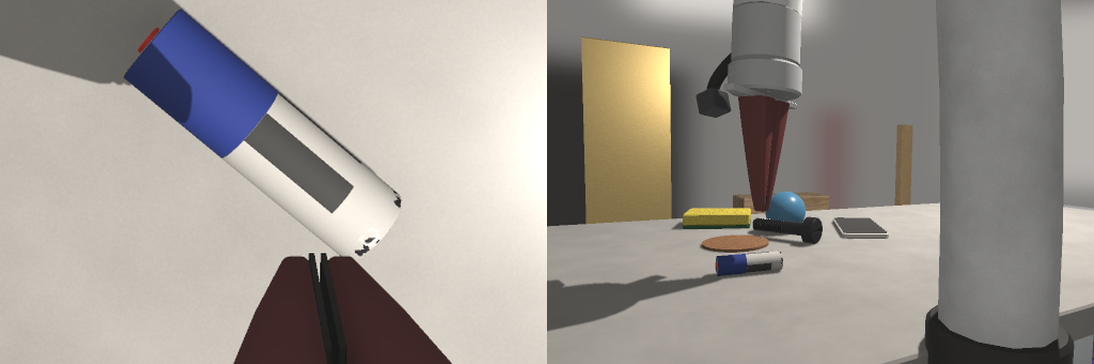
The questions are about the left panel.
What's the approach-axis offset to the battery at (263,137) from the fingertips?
4.6 centimeters along the approach axis.
